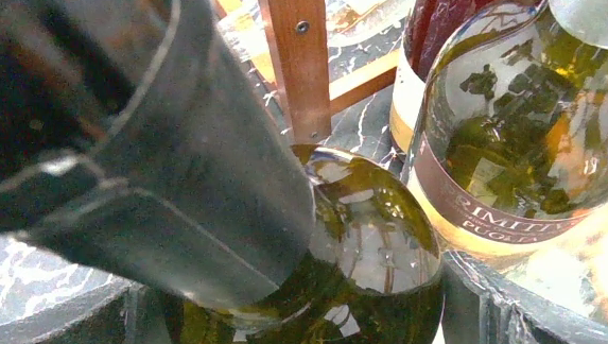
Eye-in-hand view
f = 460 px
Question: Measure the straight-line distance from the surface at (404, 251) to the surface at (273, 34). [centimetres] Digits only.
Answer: 16

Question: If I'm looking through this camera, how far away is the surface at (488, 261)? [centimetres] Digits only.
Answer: 18

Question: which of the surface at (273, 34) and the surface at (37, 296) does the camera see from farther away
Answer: surface at (37, 296)

